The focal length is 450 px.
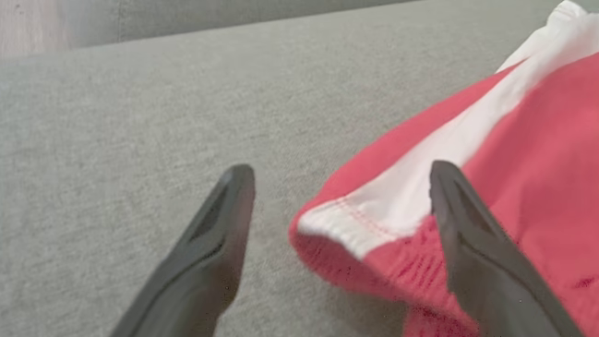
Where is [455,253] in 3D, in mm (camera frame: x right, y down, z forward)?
(29, 16, 83)

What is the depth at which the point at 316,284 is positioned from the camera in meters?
0.14

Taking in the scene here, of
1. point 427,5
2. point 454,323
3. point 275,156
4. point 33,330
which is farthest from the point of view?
point 427,5

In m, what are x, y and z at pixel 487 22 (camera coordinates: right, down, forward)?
(0.126, -0.097, 0.285)

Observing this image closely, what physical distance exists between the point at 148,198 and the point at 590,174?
15.0 cm

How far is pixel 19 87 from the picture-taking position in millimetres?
217

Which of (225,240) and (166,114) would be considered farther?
(166,114)

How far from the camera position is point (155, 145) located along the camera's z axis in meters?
0.18

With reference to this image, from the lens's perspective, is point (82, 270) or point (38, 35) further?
point (38, 35)

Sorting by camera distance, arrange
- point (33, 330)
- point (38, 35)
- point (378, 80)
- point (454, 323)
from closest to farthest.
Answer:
point (454, 323) → point (33, 330) → point (378, 80) → point (38, 35)

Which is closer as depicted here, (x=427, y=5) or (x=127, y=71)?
(x=127, y=71)

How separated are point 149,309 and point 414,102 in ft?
0.55

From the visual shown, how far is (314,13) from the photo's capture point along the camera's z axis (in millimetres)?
468

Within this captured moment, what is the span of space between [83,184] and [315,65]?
0.414ft

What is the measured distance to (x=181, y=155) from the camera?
180 mm

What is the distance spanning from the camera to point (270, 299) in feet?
0.46

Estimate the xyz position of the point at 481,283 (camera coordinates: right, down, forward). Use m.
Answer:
(0.032, 0.020, 0.078)

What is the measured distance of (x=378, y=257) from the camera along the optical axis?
0.11 metres

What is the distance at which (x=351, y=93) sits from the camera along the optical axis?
21.6 cm

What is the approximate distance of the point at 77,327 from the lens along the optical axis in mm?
132

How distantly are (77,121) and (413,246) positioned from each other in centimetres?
15.3

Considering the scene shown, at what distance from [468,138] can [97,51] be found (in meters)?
0.20

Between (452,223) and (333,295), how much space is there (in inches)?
2.55
